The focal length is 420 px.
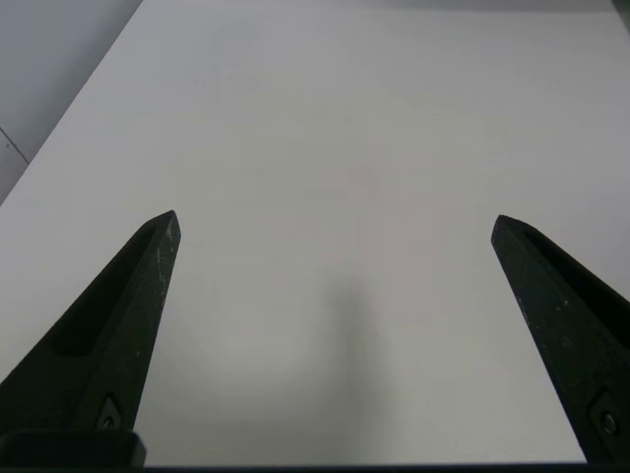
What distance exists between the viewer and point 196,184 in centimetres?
25.4

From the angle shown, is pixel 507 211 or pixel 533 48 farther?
pixel 533 48

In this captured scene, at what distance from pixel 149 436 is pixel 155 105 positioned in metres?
0.223

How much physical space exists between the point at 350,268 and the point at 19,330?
0.167 m

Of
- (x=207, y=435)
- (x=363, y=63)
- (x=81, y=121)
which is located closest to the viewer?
(x=207, y=435)

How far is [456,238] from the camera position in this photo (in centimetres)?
22.6

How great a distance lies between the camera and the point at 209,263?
8.72 inches

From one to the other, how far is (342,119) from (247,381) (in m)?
0.180

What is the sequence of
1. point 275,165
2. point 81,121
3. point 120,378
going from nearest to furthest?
point 120,378 < point 275,165 < point 81,121

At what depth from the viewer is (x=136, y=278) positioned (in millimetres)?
91

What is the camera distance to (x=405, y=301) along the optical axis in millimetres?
206

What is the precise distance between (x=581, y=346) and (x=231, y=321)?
150 mm

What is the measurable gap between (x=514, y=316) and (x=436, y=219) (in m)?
0.064

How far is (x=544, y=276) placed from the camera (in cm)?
9.7

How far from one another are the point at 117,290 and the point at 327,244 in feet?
0.482

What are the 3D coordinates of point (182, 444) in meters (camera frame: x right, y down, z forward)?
(-0.055, 0.085, 0.171)

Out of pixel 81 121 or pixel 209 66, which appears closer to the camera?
pixel 81 121

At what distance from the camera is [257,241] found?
22.9 cm

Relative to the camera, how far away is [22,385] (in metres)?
0.066

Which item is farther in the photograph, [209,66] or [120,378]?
[209,66]

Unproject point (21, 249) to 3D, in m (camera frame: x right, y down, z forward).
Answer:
(-0.164, 0.008, 0.230)

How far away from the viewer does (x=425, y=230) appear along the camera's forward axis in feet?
0.752

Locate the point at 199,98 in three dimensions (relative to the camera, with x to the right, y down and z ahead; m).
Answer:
(-0.083, -0.100, 0.304)
